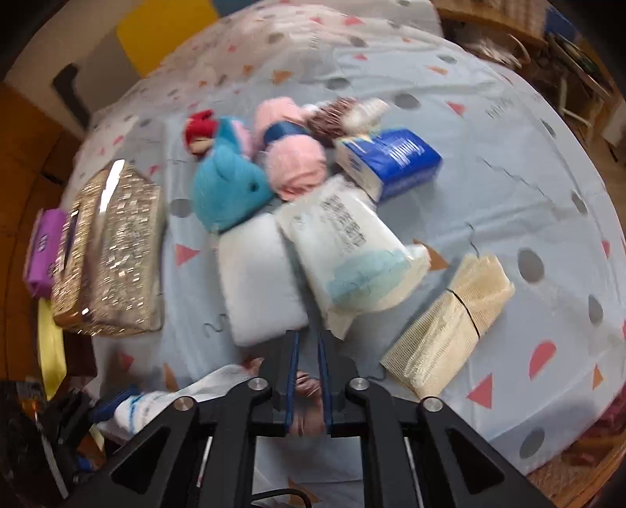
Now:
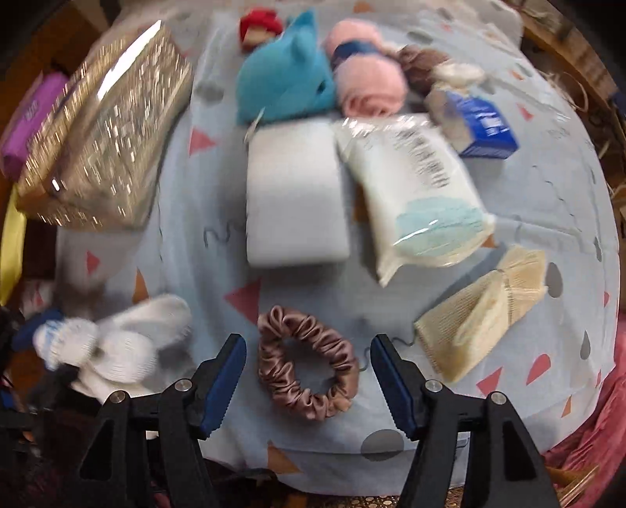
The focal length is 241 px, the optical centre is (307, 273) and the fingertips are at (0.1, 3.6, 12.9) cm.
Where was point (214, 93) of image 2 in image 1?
[185, 207]
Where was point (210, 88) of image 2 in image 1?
[180, 203]
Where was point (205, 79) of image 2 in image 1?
[174, 195]
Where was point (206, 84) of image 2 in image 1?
[176, 199]
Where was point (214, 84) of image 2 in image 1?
[183, 199]
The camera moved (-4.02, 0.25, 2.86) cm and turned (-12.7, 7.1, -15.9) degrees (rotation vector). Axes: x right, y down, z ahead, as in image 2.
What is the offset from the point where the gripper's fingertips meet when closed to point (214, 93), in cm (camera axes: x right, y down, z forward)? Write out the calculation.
In image 1: (185, 207)
Lens distortion: too large to triangulate
Estimated depth ~ 13.4 cm
Right of the camera ~ -7.0 cm
Down from the camera ~ -13.6 cm
Offset = (right, down, depth) - fingertips = (-7.0, -13.6, 13.4) - (0.1, 3.6, 12.9) = (-7.1, -17.2, 0.5) cm
Between the fingers? no
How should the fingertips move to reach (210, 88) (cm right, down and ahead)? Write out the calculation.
In image 1: (180, 203)
Lens distortion: too large to triangulate
Estimated depth ~ 13.5 cm
Right of the camera ~ -7.5 cm
Down from the camera ~ -14.4 cm
Offset = (right, down, depth) - fingertips = (-7.5, -14.4, 13.5) - (0.1, 3.6, 12.9) = (-7.6, -18.0, 0.6) cm
Between the fingers? no
